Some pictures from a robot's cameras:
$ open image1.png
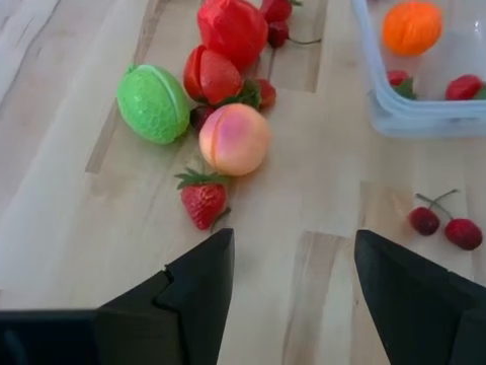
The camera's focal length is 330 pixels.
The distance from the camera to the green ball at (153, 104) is 0.247 metres.
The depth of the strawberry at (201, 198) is 0.233 metres.
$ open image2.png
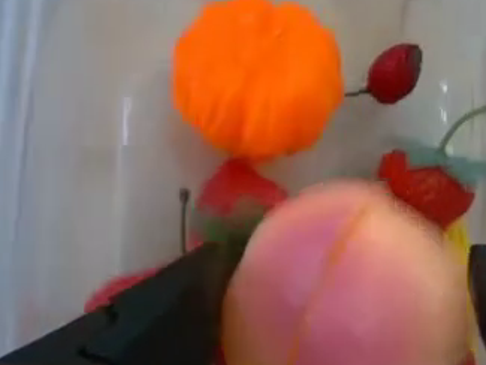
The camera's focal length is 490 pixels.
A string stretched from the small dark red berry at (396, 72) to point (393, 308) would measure 0.110 metres.
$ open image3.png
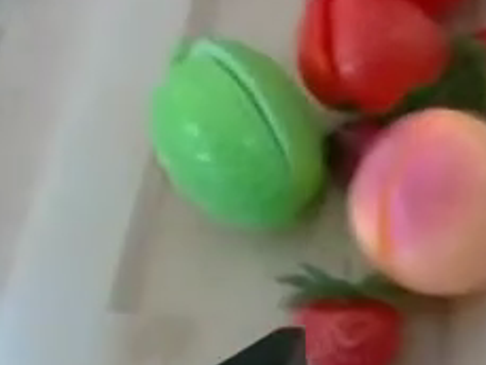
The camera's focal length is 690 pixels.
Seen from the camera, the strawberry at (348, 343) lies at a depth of 0.195 metres.
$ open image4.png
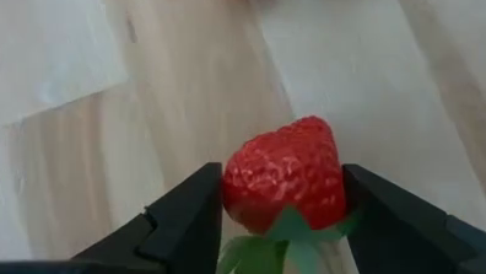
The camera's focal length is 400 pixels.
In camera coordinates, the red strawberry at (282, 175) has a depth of 0.094 metres.
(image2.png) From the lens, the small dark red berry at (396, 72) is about 0.170 metres away.
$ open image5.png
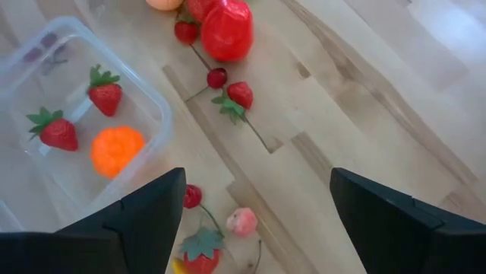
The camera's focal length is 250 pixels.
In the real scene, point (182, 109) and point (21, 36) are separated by 0.245 metres, point to point.
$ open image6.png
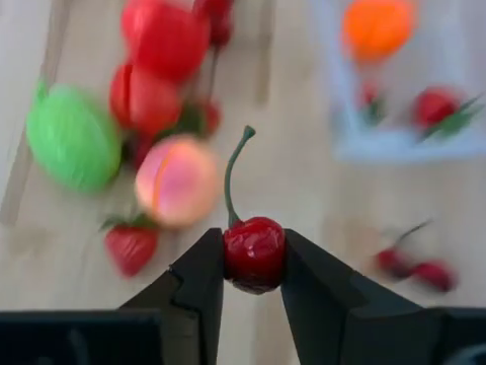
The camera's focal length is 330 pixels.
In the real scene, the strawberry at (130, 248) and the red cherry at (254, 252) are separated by 0.128 metres, point to point.
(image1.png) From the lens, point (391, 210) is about 0.249 metres away.
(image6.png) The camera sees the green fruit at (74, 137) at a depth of 0.186 metres.
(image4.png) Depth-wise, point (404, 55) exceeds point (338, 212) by 0.025 metres.
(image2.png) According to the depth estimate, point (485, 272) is 0.091 metres from the camera.
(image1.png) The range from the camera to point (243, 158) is 0.238 metres.
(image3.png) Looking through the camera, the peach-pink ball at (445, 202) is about 0.179 metres away.
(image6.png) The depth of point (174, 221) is 0.200 metres.
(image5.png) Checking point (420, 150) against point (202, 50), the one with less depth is point (420, 150).
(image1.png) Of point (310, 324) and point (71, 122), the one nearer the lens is point (310, 324).
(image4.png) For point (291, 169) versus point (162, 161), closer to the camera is point (291, 169).
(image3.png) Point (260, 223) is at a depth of 0.219 metres.
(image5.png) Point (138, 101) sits 0.281 metres from the camera.
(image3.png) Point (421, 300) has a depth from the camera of 0.210 metres.
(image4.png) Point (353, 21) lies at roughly 0.122 metres from the camera.
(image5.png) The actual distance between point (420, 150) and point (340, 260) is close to 0.133 metres.
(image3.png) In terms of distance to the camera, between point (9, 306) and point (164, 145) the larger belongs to point (9, 306).
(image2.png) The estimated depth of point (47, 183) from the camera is 0.155 metres.
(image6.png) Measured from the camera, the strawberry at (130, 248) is 0.196 metres away.
